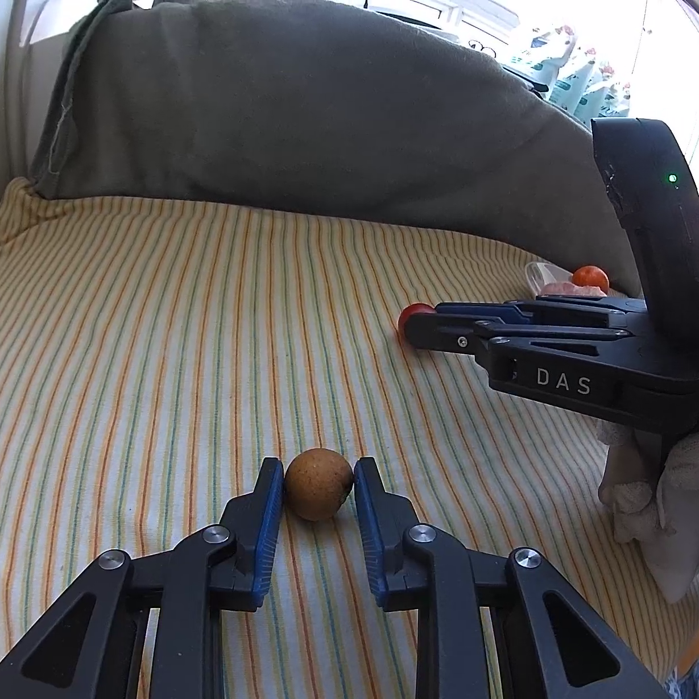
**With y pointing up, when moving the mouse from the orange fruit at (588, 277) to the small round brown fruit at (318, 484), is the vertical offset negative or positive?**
negative

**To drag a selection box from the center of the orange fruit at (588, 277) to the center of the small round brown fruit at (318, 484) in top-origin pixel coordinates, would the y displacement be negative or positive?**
positive

